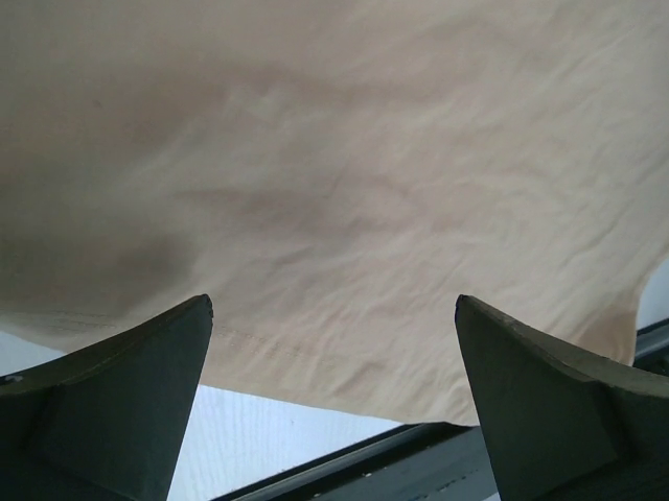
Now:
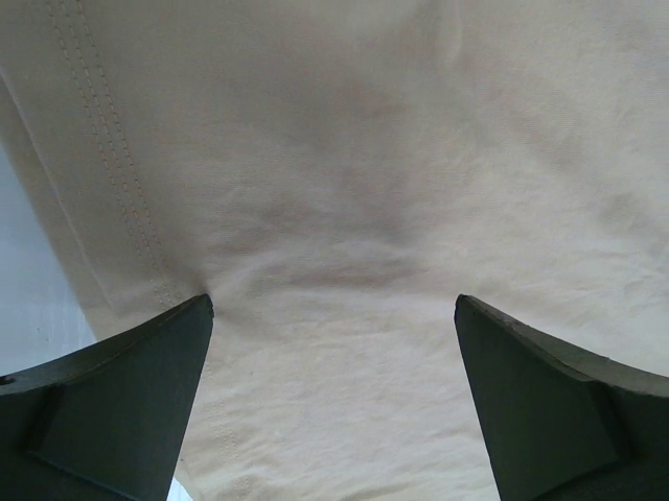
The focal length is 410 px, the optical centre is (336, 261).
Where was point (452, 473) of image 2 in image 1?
[356, 397]
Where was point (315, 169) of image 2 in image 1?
out of view
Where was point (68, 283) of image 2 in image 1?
out of view
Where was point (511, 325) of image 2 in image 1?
on the gripper
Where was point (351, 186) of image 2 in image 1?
out of view
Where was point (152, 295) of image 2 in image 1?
out of view
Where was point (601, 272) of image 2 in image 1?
[405, 110]
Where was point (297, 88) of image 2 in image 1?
out of view
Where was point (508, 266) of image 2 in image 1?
[276, 128]
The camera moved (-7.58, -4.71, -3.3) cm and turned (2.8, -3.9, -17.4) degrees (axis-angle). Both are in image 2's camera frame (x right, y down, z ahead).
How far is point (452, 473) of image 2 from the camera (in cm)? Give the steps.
In image 1: (356, 397)
Lens distortion: small
With the camera's turn undone = (356, 397) rotated by (-2.8, 3.9, 17.4) degrees = (339, 424)
Parallax in x = 339 − 452 = -113 px
Pixels from centre = 339 − 336 = 3 px
Depth = (focal length × move right − pixels from centre × move ahead) / parallax = (410 × (-7.58) − 3 × (-3.3)) / (-113) = (-3107.8 − (-9.9)) / (-113) = -3097.9 / (-113) = 27.4 cm
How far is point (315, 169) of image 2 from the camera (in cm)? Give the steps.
In image 1: out of view, so can't triangulate
Depth ≈ 14.0 cm
